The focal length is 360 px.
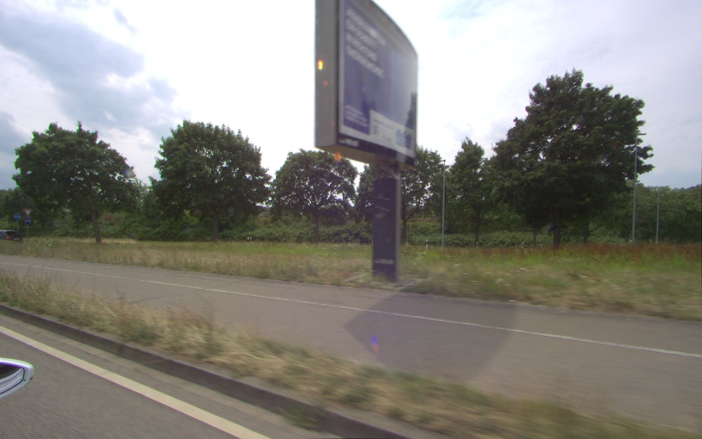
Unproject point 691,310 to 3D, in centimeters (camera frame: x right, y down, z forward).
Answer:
(464, 110, 489)

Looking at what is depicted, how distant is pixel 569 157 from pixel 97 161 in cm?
4382

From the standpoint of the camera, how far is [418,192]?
1591 inches

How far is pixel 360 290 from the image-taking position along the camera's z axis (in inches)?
284

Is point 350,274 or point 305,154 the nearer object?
point 350,274

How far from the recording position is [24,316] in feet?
19.7

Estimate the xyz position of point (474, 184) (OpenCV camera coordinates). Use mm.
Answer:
(16387, -5319, 47657)

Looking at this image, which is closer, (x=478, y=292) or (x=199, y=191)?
(x=478, y=292)

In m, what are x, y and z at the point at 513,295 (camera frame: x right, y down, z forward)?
(2.83, 1.15, 6.25)

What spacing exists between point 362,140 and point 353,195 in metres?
33.3

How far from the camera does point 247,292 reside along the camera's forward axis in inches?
284

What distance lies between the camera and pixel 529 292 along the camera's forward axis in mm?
6132

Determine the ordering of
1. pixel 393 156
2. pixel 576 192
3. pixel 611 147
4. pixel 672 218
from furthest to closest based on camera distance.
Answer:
pixel 672 218, pixel 576 192, pixel 611 147, pixel 393 156

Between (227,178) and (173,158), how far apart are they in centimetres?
541

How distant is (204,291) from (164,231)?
67.4m

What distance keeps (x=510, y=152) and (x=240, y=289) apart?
2925cm

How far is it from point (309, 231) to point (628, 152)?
52051mm

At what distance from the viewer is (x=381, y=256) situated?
8312mm

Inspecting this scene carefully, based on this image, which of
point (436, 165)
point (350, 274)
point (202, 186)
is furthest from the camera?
point (436, 165)

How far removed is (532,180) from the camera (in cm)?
2722

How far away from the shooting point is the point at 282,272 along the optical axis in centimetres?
911

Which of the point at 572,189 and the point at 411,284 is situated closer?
the point at 411,284

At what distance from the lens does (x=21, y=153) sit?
31.5m
